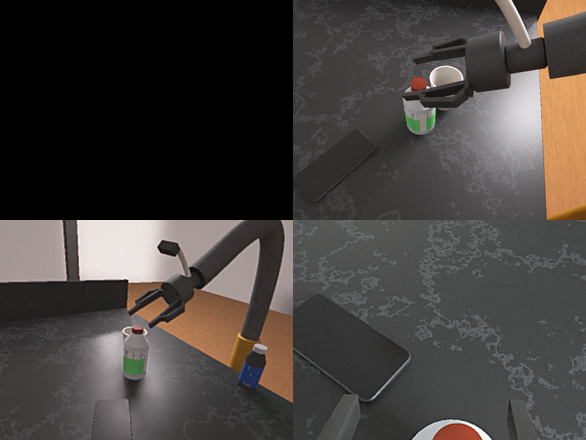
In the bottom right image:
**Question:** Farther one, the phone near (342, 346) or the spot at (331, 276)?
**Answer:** the spot at (331, 276)

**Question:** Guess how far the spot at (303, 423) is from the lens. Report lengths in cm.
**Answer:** 32 cm

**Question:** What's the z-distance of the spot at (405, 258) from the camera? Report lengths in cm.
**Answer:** 47 cm

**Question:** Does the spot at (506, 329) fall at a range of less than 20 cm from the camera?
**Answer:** no

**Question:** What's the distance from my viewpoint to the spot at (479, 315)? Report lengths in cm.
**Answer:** 41 cm

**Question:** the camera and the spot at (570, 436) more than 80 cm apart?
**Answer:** no

